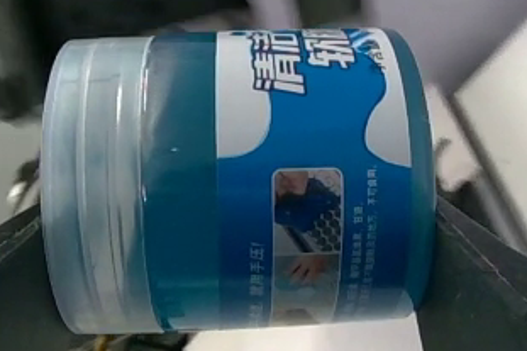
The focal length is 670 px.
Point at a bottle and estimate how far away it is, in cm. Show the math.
Position in the image: (238, 178)
Endpoints: (42, 188), (432, 169)
Size in the image = √((432 − 42)² + (188 − 169)²) = 390 px
True size ≈ 6.8 cm
Depth = focal length × true size / size in the image = 670 × 6.8 / 390 = 11.7 cm
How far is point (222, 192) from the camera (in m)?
0.112
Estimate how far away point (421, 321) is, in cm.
13.5
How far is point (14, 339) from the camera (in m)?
0.106
